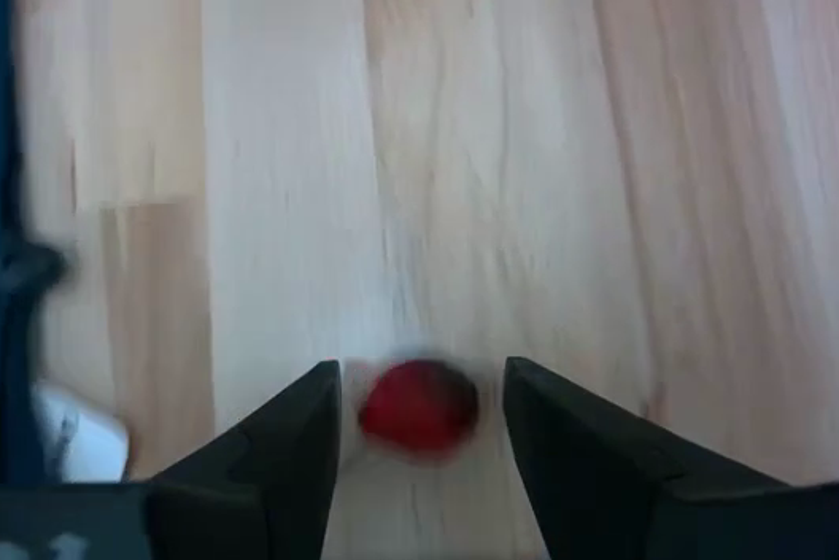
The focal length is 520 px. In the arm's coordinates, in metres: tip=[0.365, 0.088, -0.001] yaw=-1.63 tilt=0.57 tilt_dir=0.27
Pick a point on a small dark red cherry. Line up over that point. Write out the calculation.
Small dark red cherry: at (418, 404)
Where the gripper would land: (420, 381)
Error right in the picture: about 0.000 m
Error up in the picture: about -0.004 m
Picture right, in the arm's axes = (cos(yaw), sin(yaw)) = (cos(-1.63), sin(-1.63)) = (-0.059, -0.998)
Picture up, in the arm's axes = (-sin(yaw), cos(yaw)) = (0.998, -0.059)
Move = error right * picture right + error up * picture up = 0.000 * (-0.059, -0.998) + (-0.004) * (0.998, -0.059) = (-0.004, 0.000) m
Goal = tip + move = (0.365, 0.088) + (-0.004, 0.000) = (0.361, 0.088) m
Distance to move = sqrt((-0.004)^2 + 0.000^2) = 0.004 m
Lined up before moving (within 0.02 m)? 0.004 < 0.02, so yes
